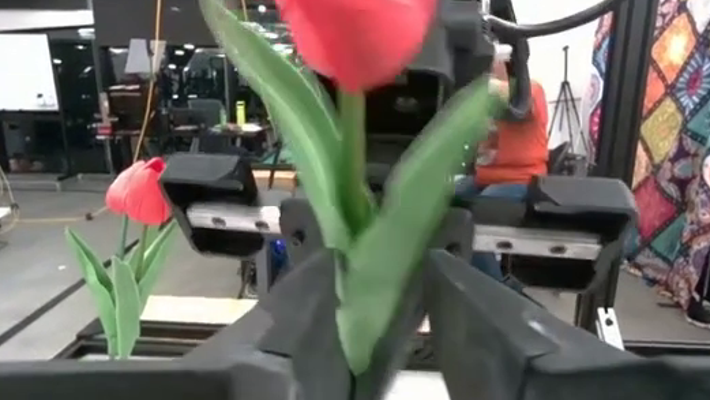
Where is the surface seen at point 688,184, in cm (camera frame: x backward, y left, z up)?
(-245.1, -182.0, 8.3)

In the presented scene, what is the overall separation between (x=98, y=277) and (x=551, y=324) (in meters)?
0.343

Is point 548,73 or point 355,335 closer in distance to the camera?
point 355,335

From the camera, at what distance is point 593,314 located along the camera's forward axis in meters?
0.588

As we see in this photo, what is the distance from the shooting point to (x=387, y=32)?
0.253ft

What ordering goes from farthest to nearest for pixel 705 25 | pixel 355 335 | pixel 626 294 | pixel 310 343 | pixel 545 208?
pixel 626 294 → pixel 705 25 → pixel 545 208 → pixel 355 335 → pixel 310 343

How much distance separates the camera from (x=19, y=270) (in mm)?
2864

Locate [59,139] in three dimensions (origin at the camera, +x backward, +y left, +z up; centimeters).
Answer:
(-475.2, 329.5, 66.9)

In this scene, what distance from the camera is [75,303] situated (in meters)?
2.485

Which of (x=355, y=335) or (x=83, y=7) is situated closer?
(x=355, y=335)

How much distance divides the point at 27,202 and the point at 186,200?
5212mm

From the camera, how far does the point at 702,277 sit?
2388 mm

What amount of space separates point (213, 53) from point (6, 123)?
2518 mm

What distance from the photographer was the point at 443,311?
3.52 inches

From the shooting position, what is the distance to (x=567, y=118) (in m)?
4.050

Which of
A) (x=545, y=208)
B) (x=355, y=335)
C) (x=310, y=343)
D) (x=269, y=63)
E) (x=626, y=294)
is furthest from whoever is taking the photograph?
(x=626, y=294)

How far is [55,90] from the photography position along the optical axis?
15.336 ft

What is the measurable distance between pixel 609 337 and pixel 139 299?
1.794 feet

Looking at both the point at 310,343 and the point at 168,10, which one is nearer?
the point at 310,343

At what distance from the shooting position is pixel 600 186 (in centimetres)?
16.9

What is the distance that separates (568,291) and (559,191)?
5.1 cm

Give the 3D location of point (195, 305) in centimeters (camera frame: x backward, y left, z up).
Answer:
(-78.6, 28.8, -18.9)

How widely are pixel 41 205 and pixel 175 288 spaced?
2523mm
